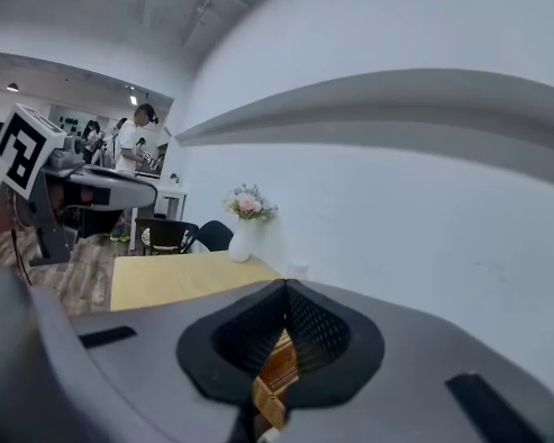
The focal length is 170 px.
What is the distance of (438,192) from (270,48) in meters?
1.027

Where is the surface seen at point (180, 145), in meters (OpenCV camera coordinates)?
(-1.709, -1.275, 2.581)

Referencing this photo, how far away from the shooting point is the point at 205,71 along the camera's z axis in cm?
169.3

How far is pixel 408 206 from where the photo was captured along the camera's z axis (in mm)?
404

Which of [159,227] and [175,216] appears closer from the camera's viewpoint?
[159,227]

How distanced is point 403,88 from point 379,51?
0.127m

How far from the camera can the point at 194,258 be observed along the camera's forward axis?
71.7 cm

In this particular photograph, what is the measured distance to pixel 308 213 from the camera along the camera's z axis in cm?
65.8

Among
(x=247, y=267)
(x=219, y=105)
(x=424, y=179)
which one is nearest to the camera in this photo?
(x=424, y=179)

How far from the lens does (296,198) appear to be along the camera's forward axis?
70.5 cm

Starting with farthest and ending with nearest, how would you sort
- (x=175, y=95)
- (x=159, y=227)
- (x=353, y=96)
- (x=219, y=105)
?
(x=175, y=95) > (x=159, y=227) > (x=219, y=105) > (x=353, y=96)

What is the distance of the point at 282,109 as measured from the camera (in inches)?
28.44

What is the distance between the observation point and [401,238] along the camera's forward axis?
418 millimetres

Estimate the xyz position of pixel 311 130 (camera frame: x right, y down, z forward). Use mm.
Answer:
(148, -388, 655)

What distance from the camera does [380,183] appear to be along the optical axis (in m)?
0.463

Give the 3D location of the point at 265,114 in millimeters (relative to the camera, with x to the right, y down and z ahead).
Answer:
(-70, -592, 831)

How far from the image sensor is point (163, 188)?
176.8 centimetres

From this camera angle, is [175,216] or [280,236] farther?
[175,216]

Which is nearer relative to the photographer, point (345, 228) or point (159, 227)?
point (345, 228)

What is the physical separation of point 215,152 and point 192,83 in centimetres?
215.5

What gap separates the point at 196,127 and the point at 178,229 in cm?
105.0

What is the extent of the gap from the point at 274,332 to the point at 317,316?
0.038 metres

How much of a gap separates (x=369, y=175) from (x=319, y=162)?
20.8cm
